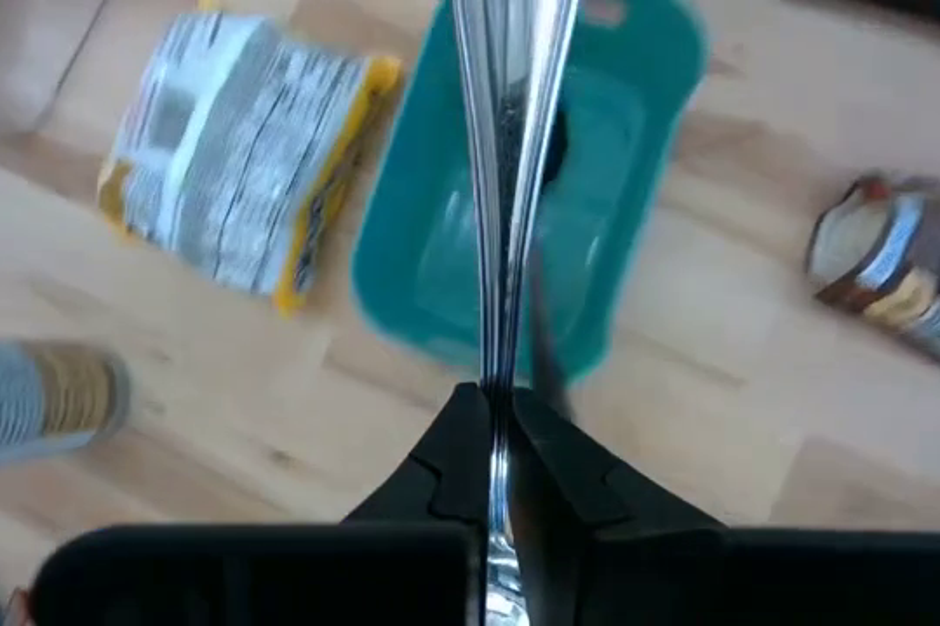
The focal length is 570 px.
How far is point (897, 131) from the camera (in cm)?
24.3
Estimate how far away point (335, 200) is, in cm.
27.7
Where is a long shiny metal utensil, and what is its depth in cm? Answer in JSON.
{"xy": [502, 157], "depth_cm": 9.7}
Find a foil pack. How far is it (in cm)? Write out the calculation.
Pixel: (918, 277)
Opposite edges: (901, 338), (918, 179)
Apparent size = √((918 - 901)² + (338 - 179)²) = 160 px
Physical size ≈ 6.5 cm
Depth = focal length × physical size / apparent size = 570 × 6.5 / 160 = 23.2 cm
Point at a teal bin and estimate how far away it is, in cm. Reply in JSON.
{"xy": [463, 244], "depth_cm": 26.9}
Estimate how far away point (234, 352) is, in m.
0.293
